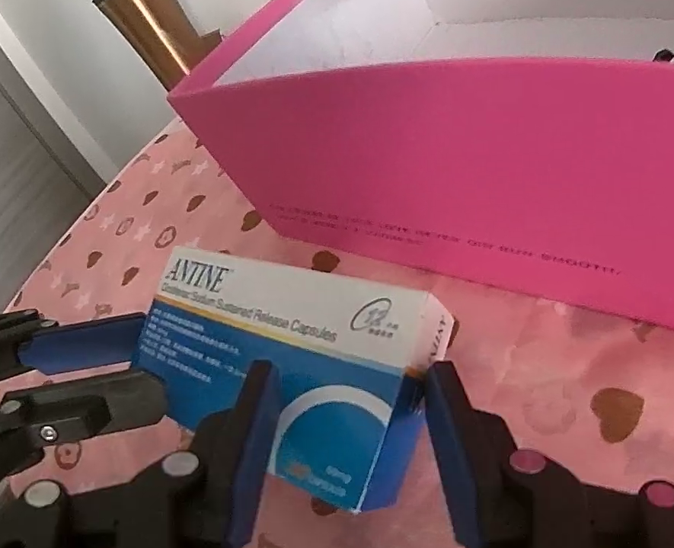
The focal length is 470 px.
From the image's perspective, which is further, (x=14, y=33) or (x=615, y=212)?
(x=14, y=33)

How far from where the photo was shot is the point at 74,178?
1290mm

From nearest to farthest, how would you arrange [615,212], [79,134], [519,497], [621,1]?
[519,497] → [615,212] → [621,1] → [79,134]

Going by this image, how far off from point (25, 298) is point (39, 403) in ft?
1.178

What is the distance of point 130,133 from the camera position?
1.124 metres

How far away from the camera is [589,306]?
15.8 centimetres

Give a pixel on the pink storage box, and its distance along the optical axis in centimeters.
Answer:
(596, 204), 11.5 centimeters

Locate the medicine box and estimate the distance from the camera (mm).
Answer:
[290, 326], 134 mm

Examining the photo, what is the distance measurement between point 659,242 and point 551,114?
2.00 inches

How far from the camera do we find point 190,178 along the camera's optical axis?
39.1 cm

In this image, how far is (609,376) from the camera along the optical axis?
0.458ft

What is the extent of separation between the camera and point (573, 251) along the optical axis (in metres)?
0.138

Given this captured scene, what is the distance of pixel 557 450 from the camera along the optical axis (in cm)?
13.3

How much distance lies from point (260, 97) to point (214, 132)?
0.055 metres

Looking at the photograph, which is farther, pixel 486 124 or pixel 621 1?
pixel 621 1

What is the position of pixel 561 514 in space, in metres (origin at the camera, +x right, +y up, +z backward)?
(0.036, -0.039, -0.062)

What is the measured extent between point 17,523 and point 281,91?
149 mm

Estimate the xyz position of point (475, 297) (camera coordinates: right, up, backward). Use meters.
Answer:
(0.057, -0.010, -0.188)

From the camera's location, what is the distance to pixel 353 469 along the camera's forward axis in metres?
0.112
